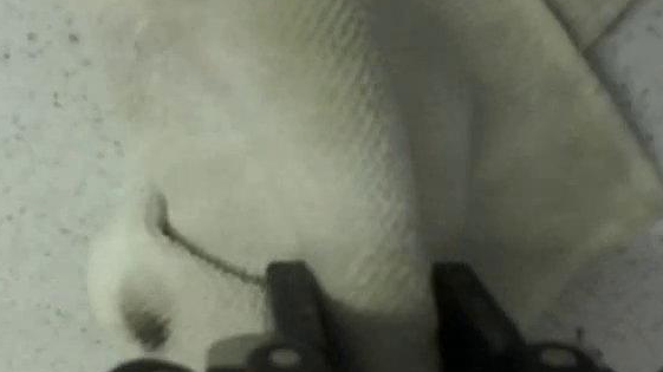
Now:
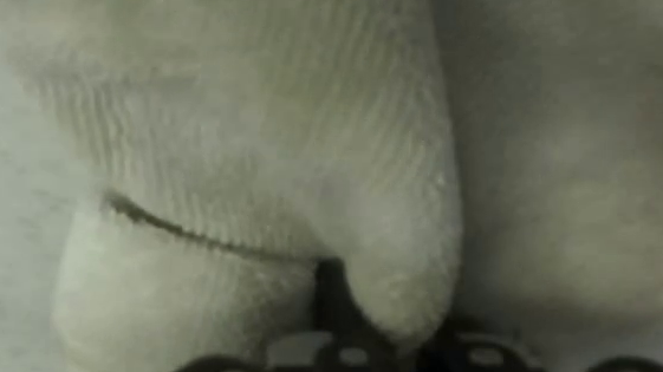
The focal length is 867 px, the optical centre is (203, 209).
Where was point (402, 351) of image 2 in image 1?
on the gripper
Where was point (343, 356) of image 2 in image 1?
on the gripper
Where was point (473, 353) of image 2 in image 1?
on the gripper
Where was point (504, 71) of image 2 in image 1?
out of view
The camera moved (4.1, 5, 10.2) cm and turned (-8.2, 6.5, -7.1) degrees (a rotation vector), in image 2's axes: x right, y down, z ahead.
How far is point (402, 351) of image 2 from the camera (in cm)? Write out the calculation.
In image 1: it moves with the camera, so can't triangulate
Depth ≈ 14.2 cm
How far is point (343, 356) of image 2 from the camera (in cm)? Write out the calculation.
In image 1: it moves with the camera, so can't triangulate
Depth ≈ 12.8 cm
